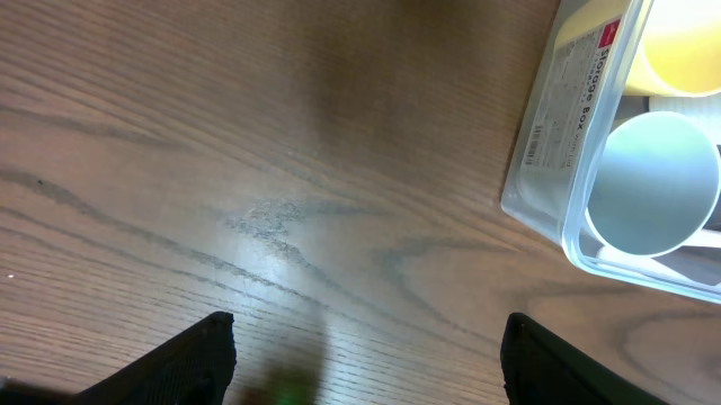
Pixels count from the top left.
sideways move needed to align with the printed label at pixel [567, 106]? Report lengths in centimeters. Roughly 11.2 centimeters right.
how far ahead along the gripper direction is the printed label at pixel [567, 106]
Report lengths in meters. 0.131 meters ahead.
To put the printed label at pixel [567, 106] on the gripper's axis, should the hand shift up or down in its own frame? It's up in the gripper's frame.
